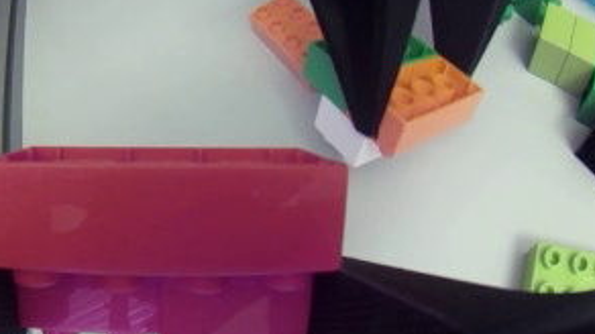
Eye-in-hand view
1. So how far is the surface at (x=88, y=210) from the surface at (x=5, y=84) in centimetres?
28.5
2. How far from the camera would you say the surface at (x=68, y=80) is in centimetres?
30.9
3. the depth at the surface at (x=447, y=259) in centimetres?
21.6
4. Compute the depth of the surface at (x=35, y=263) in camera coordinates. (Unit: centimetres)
7.5
